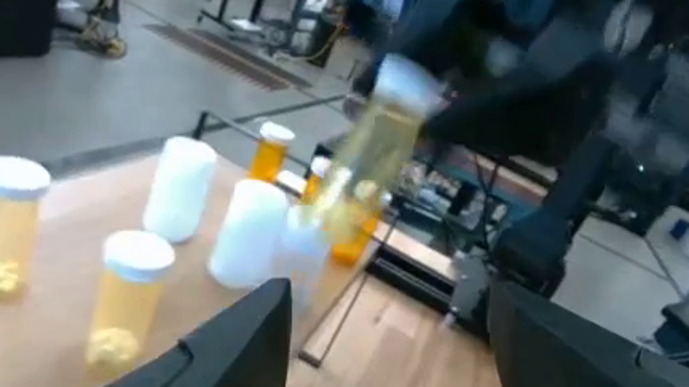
To shift a zoomed-in viewing window from the yellow pill bottle at (10, 179) over to the yellow medicine bottle at (137, 252), would the window move right or left? Answer: right
Wiping the photo from its right edge toward its left edge, which gets reached sooner, the yellow pill bottle at (10, 179) or the yellow medicine bottle at (137, 252)? Answer: the yellow medicine bottle
